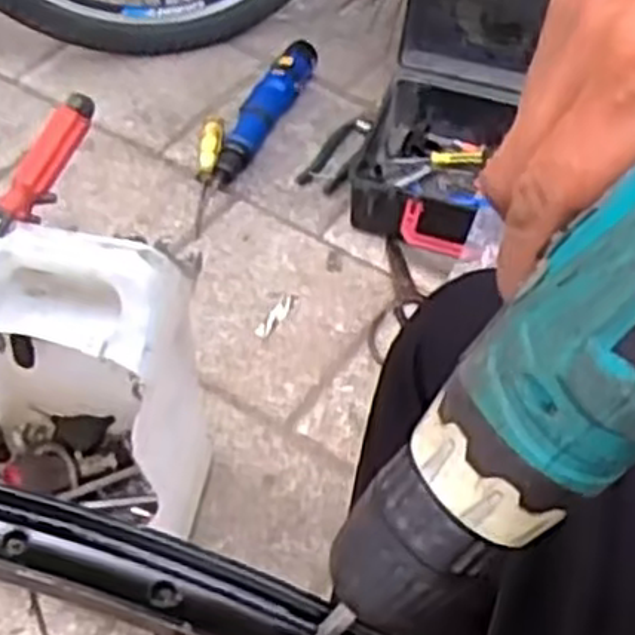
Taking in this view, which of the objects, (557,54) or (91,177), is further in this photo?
(91,177)

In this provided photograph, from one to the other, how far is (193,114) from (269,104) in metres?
0.10

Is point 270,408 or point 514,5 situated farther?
point 514,5

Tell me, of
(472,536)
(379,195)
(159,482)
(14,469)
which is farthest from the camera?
(379,195)

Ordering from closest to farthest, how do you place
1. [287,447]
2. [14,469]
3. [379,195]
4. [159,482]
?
[159,482] → [14,469] → [287,447] → [379,195]

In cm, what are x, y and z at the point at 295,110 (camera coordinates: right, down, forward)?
(-2.7, -26.8, 129.0)

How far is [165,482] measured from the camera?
802 millimetres

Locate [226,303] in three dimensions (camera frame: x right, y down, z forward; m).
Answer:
(-0.100, -0.016, 1.102)

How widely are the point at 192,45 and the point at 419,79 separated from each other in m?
0.33

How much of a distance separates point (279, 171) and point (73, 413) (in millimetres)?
433

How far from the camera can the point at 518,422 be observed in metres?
0.24

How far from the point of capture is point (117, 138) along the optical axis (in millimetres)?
1282

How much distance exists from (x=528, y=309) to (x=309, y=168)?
1004mm

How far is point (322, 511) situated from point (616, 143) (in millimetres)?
736

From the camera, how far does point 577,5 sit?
283 millimetres

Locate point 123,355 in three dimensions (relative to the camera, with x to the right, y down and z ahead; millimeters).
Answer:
(-133, 26, 695)

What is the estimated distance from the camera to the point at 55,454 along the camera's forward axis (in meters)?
0.91

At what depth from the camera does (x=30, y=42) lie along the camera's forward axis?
1326mm

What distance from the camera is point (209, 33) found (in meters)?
1.35

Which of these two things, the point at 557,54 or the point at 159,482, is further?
the point at 159,482

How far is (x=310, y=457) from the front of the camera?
99.2 cm

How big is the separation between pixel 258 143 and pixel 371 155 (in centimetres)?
14.4

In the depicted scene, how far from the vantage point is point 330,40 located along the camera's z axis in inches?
54.09
